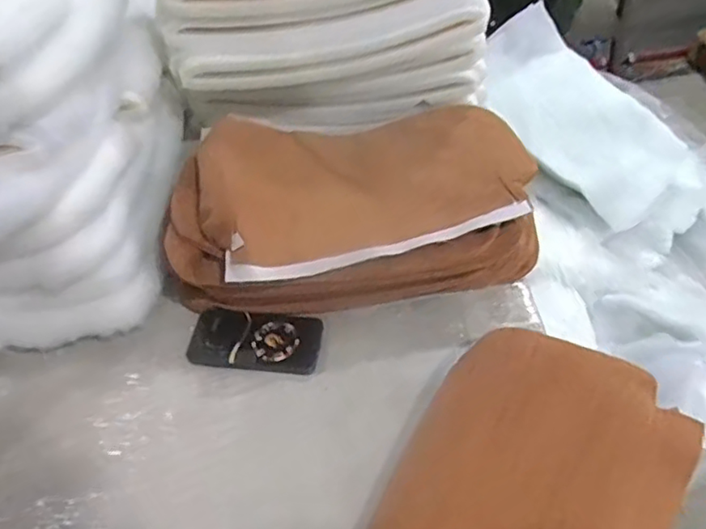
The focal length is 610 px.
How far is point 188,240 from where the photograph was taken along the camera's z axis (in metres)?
0.745

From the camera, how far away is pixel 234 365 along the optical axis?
0.752m

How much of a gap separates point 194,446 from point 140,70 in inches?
20.43

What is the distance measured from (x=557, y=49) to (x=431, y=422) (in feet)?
3.399

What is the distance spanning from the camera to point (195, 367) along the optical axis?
0.755 meters

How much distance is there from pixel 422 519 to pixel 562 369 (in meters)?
0.214

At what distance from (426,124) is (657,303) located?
598mm

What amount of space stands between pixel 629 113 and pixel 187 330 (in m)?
1.042

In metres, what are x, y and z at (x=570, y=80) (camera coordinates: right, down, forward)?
(0.480, -0.407, 1.346)

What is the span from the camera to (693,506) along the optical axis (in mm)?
1355

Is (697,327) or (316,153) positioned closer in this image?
(316,153)

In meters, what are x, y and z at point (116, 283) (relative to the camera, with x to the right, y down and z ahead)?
(-0.292, 0.024, 0.748)

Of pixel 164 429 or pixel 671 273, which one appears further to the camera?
pixel 671 273

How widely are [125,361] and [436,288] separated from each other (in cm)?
40.5

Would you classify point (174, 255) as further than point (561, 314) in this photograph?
No

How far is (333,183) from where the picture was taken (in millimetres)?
851

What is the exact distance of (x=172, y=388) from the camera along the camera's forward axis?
0.736 m

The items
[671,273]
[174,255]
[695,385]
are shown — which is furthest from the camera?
[671,273]

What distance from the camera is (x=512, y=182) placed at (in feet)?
2.542

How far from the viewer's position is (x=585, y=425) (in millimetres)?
608

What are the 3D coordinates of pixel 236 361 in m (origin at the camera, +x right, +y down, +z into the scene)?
(-0.146, 0.122, 0.755)

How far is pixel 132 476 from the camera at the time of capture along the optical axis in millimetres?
664

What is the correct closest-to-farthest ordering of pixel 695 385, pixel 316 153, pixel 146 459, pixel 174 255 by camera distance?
1. pixel 146 459
2. pixel 174 255
3. pixel 316 153
4. pixel 695 385
